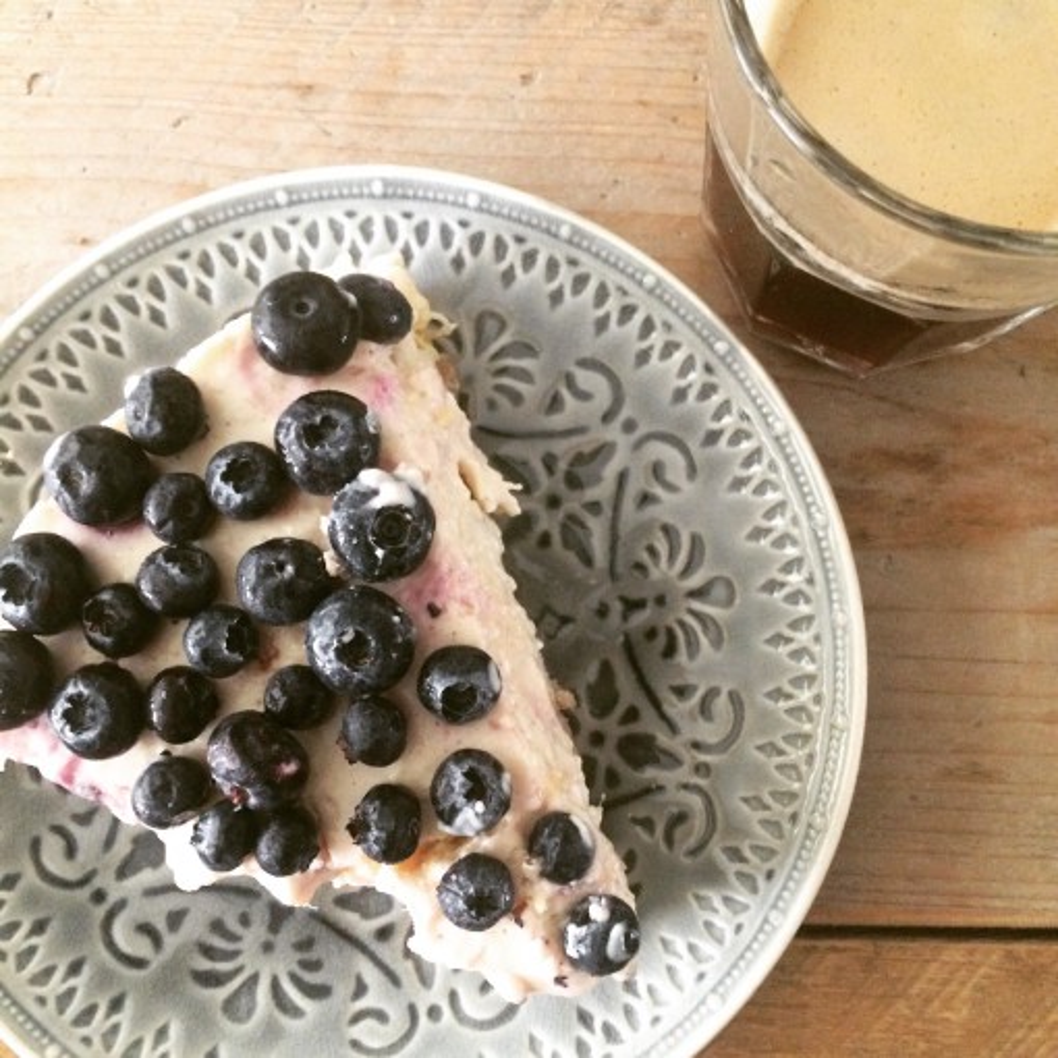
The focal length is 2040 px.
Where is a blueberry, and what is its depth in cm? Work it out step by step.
Pixel: (380, 525)
Edge pixels: (374, 469), (386, 579)
Apparent span = √((386 − 374)² + (579 − 469)²) = 111 px
Real span ≈ 1.8 cm
Depth = focal length × real span ÷ apparent span = 2040 × 1.8 ÷ 111 = 33.1 cm
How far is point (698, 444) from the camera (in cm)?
37.8
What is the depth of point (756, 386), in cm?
37.4
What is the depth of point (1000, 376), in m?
0.39
